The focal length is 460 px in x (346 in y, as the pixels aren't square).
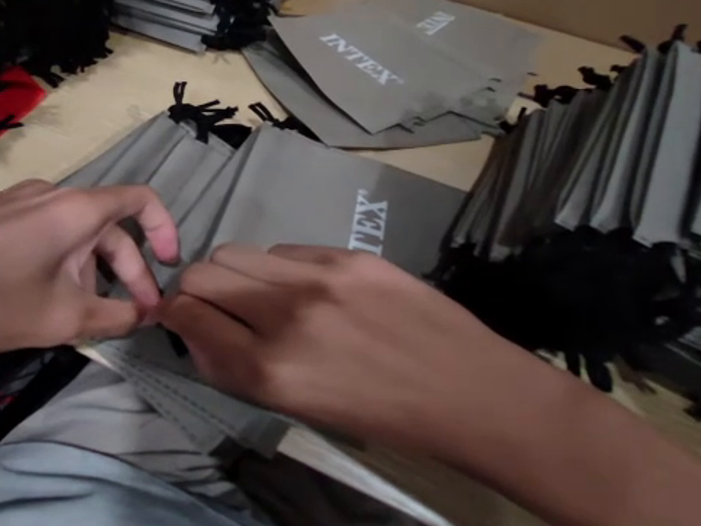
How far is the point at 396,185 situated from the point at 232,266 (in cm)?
18.3

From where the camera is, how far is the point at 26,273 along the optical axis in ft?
0.45

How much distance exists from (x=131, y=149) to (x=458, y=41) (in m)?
0.38

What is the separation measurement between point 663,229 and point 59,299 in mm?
234

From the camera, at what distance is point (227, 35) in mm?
327

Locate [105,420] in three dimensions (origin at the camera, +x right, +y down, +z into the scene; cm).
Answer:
(-18.4, 16.6, 36.2)

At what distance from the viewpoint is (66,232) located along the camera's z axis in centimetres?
14.5

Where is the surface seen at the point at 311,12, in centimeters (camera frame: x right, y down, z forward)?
(-2.3, -32.7, 42.0)

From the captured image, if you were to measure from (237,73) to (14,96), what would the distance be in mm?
186

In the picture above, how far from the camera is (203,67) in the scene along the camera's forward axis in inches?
13.43

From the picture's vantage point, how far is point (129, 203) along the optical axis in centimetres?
17.6

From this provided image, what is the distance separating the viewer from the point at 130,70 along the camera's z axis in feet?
1.01

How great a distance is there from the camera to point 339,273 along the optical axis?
0.613 feet

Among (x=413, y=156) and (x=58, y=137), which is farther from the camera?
(x=413, y=156)

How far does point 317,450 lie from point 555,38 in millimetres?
559

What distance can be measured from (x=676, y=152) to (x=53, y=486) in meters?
0.43

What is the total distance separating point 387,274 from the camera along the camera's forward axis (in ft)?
0.64

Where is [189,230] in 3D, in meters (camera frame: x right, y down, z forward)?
(-0.087, -0.021, 0.254)

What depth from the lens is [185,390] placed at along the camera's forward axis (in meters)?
0.23
